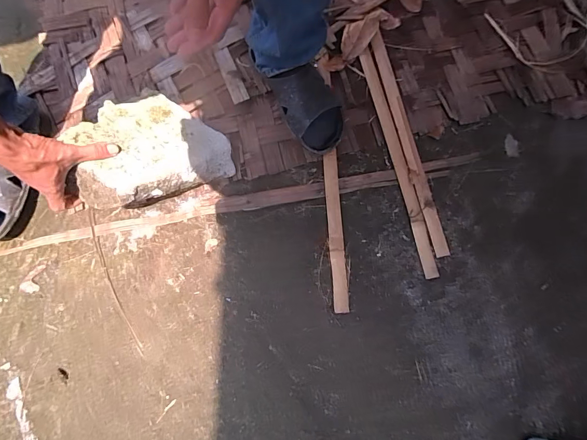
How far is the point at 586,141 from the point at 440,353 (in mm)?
485

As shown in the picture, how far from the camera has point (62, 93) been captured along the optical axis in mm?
709

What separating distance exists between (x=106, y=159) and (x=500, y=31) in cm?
79.0

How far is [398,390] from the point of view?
58.8 cm

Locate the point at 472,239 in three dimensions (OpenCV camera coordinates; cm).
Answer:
(31.3, 3.4, 66.2)

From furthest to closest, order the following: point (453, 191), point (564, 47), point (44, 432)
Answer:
1. point (564, 47)
2. point (453, 191)
3. point (44, 432)

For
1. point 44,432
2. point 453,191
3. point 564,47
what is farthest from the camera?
point 564,47

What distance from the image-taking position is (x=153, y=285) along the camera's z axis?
24.50 inches

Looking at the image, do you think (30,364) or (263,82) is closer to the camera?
(30,364)

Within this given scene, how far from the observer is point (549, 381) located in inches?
23.34

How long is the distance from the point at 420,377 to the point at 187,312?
1.293 feet

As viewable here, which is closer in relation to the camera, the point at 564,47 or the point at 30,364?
the point at 30,364

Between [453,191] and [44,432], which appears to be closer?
[44,432]

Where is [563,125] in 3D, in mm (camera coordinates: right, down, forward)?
(515, -181, 727)

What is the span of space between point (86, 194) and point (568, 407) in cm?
79.3

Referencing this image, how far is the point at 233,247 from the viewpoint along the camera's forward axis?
2.134 ft

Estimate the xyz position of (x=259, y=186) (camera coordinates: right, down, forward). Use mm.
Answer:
(-64, -63, 685)

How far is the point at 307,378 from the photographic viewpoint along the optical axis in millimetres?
589

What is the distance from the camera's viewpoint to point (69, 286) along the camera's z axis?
2.022 ft

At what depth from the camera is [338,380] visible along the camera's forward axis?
59.0 centimetres

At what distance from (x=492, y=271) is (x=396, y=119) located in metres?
0.323

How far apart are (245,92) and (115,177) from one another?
0.336 m

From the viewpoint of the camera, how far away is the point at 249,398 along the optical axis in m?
0.578
